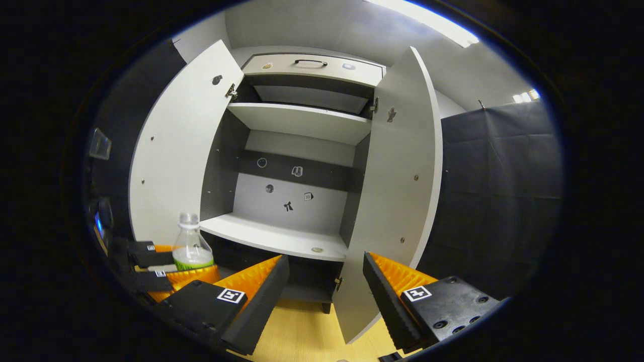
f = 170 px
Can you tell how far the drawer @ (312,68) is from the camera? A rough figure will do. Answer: 400 millimeters
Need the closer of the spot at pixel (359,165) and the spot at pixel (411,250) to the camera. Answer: The spot at pixel (411,250)
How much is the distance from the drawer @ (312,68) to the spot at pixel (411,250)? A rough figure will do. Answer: 604 millimeters
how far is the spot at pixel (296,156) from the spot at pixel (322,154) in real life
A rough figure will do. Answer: 104 millimeters
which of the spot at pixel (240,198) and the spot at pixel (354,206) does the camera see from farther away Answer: The spot at pixel (240,198)
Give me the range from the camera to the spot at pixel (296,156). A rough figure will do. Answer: 618 millimeters
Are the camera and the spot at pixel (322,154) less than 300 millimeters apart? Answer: Nope
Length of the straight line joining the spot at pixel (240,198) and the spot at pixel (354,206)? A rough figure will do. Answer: 456 millimeters
